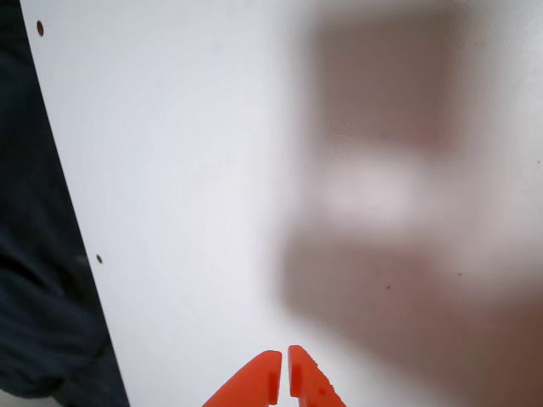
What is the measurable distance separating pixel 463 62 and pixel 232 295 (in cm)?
13.2

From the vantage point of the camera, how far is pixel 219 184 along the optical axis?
0.423 feet

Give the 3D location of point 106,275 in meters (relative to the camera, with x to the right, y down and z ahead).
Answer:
(-0.122, 0.051, 0.222)

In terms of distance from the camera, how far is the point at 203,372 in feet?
0.644

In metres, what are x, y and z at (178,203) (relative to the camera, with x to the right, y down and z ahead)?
(-0.046, -0.002, 0.148)

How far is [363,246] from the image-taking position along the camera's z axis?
104mm

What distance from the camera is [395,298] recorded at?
0.346 ft

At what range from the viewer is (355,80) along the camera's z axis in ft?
0.285

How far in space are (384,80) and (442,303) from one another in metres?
0.073

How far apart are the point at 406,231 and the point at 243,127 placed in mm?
68

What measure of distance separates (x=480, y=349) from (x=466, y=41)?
93 millimetres

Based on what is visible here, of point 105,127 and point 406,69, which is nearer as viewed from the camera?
point 406,69

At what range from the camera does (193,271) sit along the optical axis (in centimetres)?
16.1

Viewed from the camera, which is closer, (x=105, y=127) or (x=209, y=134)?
(x=209, y=134)

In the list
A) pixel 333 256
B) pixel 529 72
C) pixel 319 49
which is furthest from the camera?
pixel 333 256

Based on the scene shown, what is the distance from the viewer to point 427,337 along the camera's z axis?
10.4 centimetres

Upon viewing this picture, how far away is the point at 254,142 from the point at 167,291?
4.72 inches

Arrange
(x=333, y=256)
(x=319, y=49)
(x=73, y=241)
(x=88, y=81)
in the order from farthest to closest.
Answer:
(x=73, y=241)
(x=88, y=81)
(x=333, y=256)
(x=319, y=49)

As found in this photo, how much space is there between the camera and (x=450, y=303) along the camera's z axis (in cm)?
9.6

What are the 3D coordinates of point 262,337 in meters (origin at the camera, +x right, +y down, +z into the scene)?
(-0.004, 0.066, 0.151)

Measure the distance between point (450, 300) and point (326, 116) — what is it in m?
0.072

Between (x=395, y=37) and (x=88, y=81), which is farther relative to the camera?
(x=88, y=81)

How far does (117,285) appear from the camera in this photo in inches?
8.58
